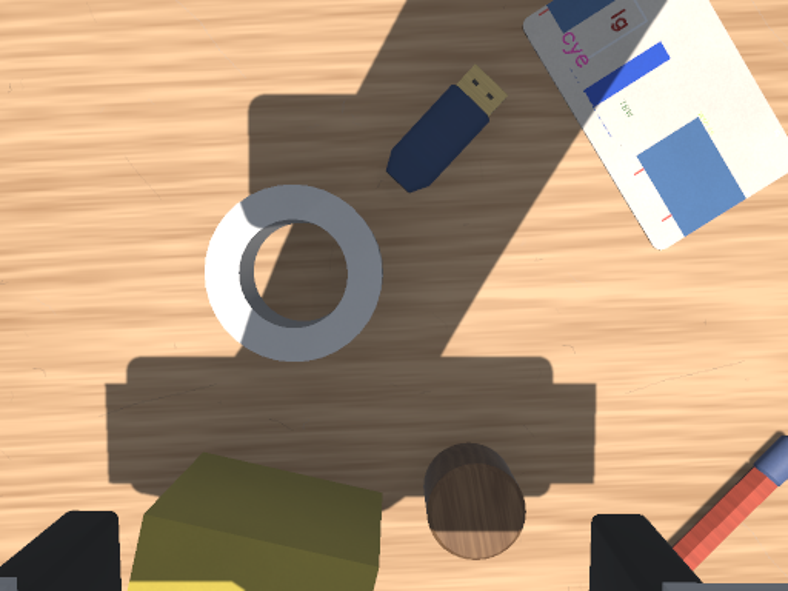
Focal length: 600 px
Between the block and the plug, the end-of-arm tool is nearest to the block.
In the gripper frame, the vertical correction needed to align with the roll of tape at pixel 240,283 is 55 millimeters up.
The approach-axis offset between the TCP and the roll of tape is 54 millimeters.
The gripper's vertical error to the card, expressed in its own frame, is 111 millimeters up.
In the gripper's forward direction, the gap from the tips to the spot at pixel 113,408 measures 70 millimeters.
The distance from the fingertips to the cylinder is 59 millimeters.
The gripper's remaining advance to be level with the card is 75 millimeters.
